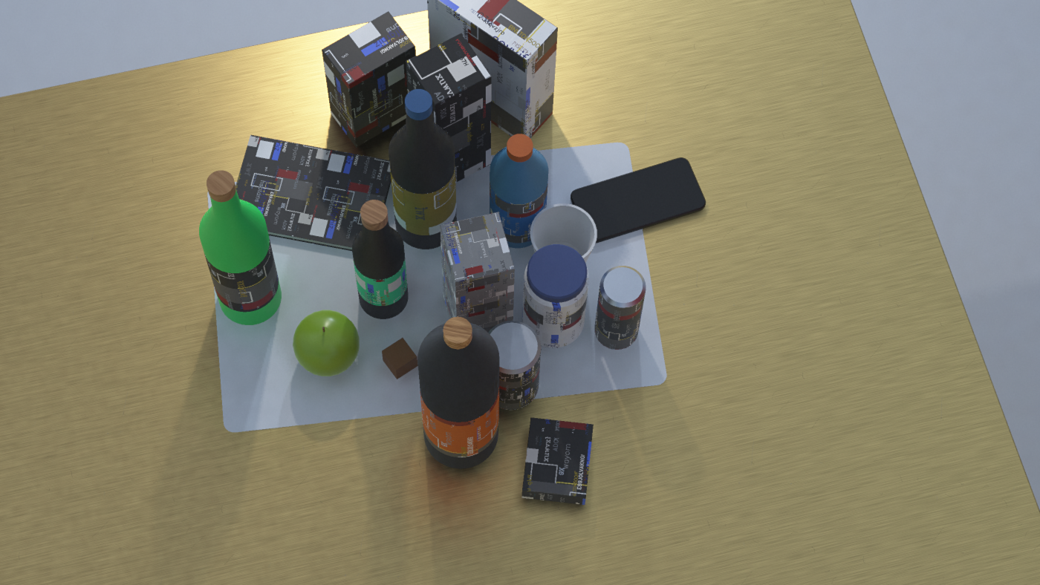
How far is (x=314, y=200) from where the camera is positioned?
2477mm

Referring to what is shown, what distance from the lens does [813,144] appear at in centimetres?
253.4

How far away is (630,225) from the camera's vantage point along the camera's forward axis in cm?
247.3

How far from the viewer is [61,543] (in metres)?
2.306

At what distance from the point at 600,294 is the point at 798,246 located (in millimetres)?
308

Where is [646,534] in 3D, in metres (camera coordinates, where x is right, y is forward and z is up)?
(0.146, 2.321, -0.280)

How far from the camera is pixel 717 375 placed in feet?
7.885

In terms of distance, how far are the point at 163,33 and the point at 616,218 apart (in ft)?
3.969

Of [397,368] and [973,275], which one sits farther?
[973,275]

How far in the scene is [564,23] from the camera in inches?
102.42

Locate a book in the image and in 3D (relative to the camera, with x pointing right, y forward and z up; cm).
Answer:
(310, 189), at (-25.9, 248.3, 12.7)

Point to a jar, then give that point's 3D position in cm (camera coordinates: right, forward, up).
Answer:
(556, 295), at (4.1, 228.2, -0.3)

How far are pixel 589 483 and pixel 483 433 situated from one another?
0.157m

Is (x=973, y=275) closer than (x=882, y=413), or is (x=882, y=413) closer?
(x=882, y=413)

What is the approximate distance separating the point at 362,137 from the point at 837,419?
2.234ft

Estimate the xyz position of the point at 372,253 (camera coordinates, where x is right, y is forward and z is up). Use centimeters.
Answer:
(-16.7, 227.9, 4.4)

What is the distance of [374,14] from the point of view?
3.408 m

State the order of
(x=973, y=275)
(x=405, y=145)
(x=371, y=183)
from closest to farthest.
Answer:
(x=405, y=145) < (x=371, y=183) < (x=973, y=275)

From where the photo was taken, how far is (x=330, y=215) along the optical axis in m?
2.469
